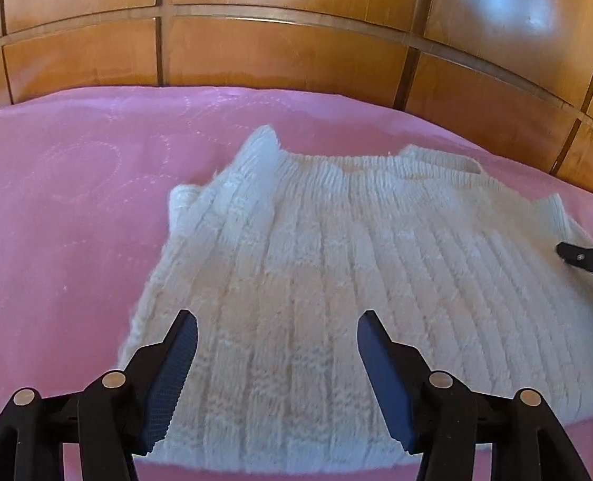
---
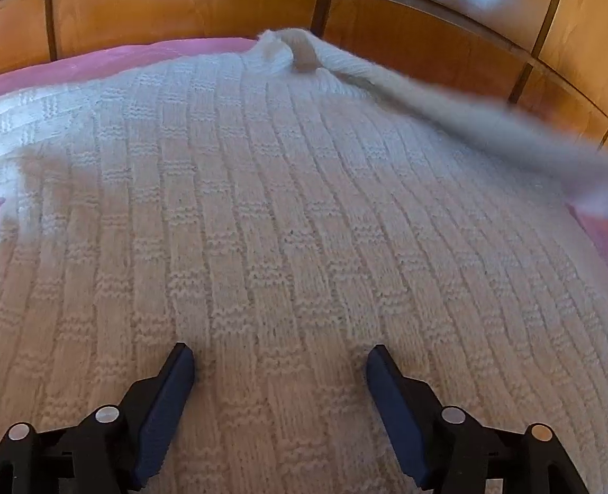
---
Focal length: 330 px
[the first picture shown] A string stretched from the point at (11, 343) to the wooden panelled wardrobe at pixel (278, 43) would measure forty-six centimetres.
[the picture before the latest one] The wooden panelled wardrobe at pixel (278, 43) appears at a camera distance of forty centimetres.
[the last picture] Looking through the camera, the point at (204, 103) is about twenty centimetres away.
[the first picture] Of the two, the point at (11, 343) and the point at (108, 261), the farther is the point at (108, 261).
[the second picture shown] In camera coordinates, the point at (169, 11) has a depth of thirty-four centimetres.
